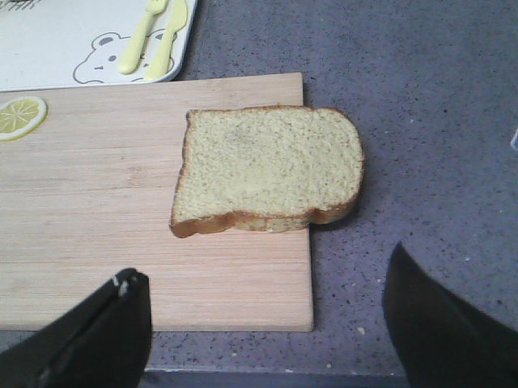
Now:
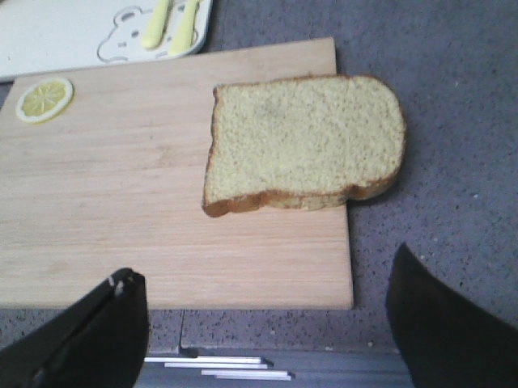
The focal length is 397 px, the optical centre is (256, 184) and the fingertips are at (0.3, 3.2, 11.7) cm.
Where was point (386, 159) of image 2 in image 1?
[345, 185]
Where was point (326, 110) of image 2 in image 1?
[292, 138]
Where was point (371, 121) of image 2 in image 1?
[333, 150]
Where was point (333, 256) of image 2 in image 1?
[295, 277]
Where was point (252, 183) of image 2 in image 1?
[219, 204]
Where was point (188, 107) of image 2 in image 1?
[161, 130]
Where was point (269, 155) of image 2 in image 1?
[237, 178]
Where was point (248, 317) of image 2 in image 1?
[211, 339]
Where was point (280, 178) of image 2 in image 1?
[246, 200]
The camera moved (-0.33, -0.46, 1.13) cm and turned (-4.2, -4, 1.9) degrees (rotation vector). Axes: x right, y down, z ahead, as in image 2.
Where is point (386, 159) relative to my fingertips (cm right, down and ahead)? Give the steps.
Same point in image 1: (345, 185)
Lens distortion: small, but the shift is too small to rely on once the turn is undone
Estimated depth ≈ 26.3 cm
Right of the camera = (x - centre x) * depth / focal length = (386 - 256) * 26.3 / 397 = 8.6 cm
Down from the camera = (y - centre y) * depth / focal length = (159 - 184) * 26.3 / 397 = -1.7 cm
From the fingertips = (right, down, depth) - fingertips = (8.6, -1.7, 26.3) - (0.3, 3.2, 11.7) = (8.3, -4.9, 14.6) cm
Would closing now pinch that exact spot? no
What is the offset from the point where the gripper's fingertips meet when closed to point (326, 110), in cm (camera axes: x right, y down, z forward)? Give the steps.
Same point in image 1: (292, 138)
Lens distortion: small
With the camera's turn undone = (292, 138) rotated by (4.2, 4, -1.9) degrees = (319, 106)
Parallax in x = 319 - 326 = -7 px, too small to triangulate
Estimated depth ≈ 29.3 cm
Right of the camera = (x - centre x) * depth / focal length = (326 - 256) * 29.3 / 397 = 5.2 cm
Down from the camera = (y - centre y) * depth / focal length = (110 - 184) * 29.3 / 397 = -5.5 cm
From the fingertips = (right, down, depth) - fingertips = (5.2, -5.5, 29.3) - (0.3, 3.2, 11.7) = (4.9, -8.7, 17.6) cm
Would closing now pinch that exact spot? no
